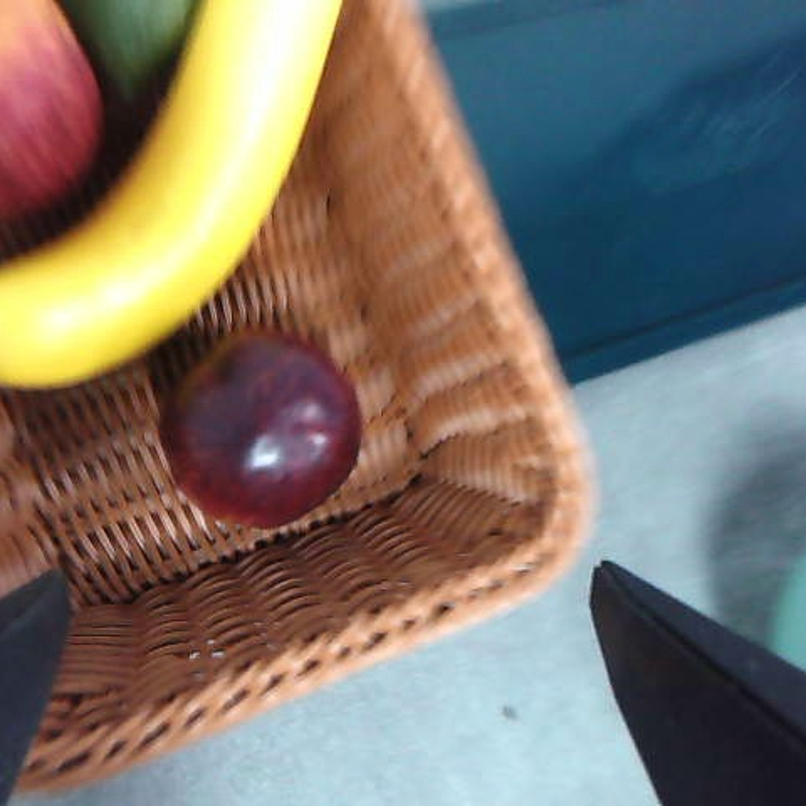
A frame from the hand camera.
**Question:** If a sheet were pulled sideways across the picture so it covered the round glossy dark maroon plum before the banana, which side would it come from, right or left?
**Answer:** right

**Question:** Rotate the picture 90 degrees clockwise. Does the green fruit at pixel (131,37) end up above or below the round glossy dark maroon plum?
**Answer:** above

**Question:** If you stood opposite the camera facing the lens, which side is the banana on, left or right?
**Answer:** right

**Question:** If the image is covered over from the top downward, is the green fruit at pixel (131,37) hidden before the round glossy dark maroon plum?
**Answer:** yes

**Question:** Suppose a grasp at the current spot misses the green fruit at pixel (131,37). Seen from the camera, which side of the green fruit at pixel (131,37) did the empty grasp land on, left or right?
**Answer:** right

